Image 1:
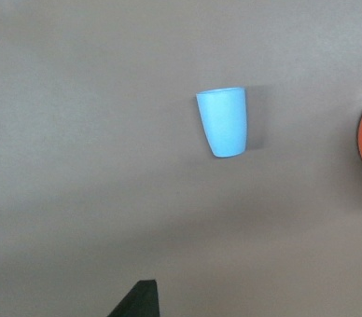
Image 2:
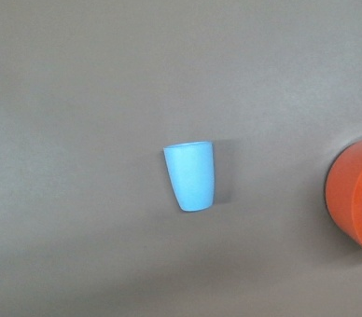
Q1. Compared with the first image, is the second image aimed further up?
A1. Yes.

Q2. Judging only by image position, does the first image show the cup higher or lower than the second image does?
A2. Higher.

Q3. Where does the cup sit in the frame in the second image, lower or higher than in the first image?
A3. Lower.

